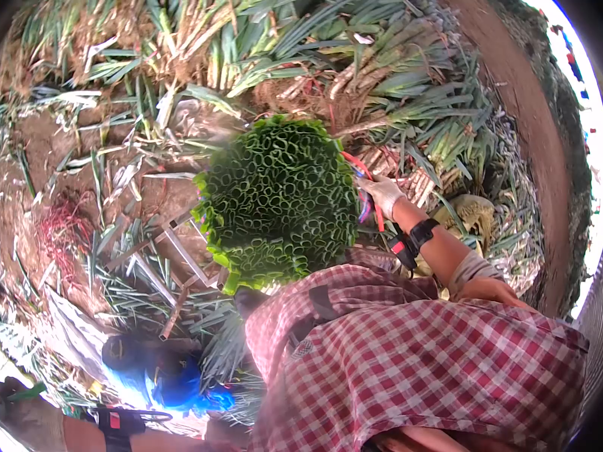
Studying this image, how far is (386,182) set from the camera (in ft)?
1.356

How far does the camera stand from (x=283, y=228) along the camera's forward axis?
489mm

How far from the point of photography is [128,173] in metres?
0.841

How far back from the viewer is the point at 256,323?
0.543m

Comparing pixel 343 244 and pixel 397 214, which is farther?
pixel 343 244

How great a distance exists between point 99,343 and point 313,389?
5.806ft

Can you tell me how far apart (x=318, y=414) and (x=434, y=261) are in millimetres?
291

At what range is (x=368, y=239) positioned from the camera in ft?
3.760

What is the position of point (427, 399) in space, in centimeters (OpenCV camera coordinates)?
(11.1, 14.4, 13.3)

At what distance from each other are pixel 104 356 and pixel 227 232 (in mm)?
1313

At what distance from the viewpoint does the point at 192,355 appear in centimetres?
107.0

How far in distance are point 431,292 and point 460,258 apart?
11.1cm

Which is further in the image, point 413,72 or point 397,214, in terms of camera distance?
point 413,72

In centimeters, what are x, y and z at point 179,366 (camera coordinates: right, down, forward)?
(-67.4, 79.3, 99.9)

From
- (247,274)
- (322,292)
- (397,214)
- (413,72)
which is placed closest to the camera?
(322,292)

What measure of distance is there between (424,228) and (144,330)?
1433 mm

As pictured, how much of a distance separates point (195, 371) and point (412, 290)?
1.251m

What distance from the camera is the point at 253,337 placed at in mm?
527

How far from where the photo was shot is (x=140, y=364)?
91.0 centimetres

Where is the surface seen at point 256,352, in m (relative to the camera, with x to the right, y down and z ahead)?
(-0.107, 0.313, 0.508)

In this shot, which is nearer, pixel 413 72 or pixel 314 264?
pixel 314 264

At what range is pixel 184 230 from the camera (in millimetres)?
975

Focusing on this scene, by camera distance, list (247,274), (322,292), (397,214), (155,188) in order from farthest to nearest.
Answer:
1. (155,188)
2. (247,274)
3. (397,214)
4. (322,292)
